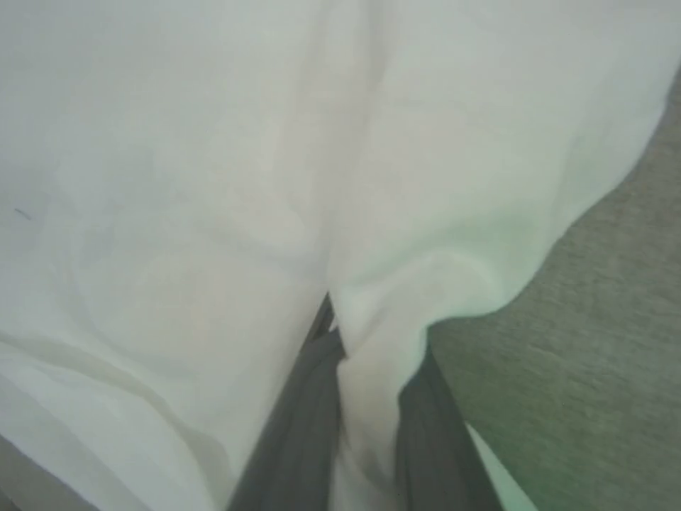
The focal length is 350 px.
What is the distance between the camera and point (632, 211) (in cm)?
8.4

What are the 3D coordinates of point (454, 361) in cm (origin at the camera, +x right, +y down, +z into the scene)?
(3.2, 3.0, 9.7)

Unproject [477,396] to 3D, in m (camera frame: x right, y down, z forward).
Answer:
(0.038, 0.039, 0.095)

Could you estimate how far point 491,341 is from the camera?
0.310ft

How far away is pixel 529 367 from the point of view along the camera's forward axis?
0.300 ft

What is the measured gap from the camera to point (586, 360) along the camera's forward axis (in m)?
0.09

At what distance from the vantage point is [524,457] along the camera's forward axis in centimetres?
9.2

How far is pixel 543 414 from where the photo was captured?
9.0 centimetres

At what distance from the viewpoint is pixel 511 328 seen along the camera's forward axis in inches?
3.66

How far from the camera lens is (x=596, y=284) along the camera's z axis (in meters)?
0.09

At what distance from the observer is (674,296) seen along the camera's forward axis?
0.266ft

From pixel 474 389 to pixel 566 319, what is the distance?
3.0 centimetres

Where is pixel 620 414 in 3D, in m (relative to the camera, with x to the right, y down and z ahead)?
(0.071, 0.040, 0.084)
